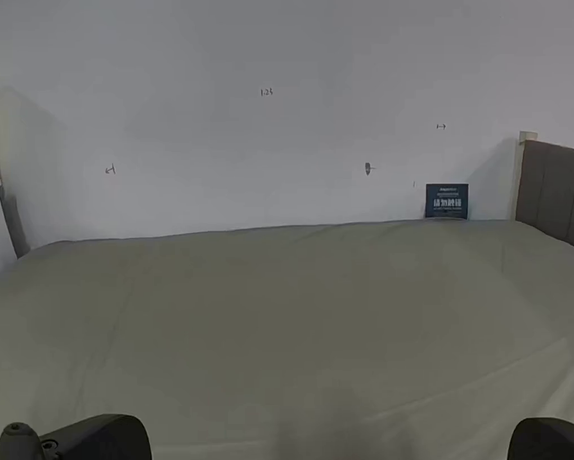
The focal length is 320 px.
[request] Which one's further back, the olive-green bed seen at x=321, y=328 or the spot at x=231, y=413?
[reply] The more distant is the olive-green bed seen at x=321, y=328.
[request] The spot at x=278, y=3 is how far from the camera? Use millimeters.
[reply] The camera is 930 millimeters from the spot at x=278, y=3.
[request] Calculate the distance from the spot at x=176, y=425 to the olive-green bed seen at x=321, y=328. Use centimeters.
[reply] They're about 28.8 centimeters apart.
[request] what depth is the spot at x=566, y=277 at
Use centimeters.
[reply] I'd estimate 53.7 centimeters.
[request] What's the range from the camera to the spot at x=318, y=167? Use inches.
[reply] The depth is 43.5 inches.
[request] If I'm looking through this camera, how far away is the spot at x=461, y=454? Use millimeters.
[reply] About 267 millimeters from the camera.
